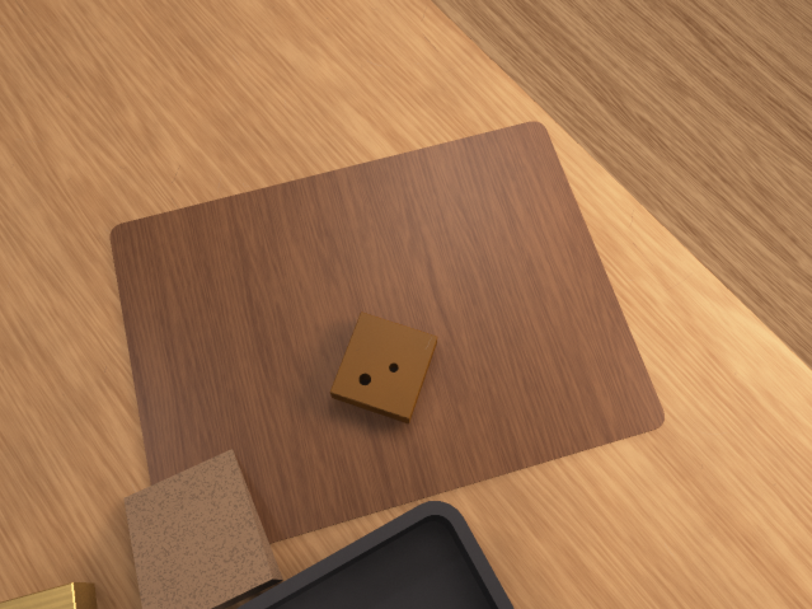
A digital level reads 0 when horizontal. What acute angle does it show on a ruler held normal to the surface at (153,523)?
65 deg
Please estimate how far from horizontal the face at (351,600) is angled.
0 deg
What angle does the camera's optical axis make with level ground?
69 deg
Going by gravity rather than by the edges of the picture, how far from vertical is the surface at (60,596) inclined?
90 deg
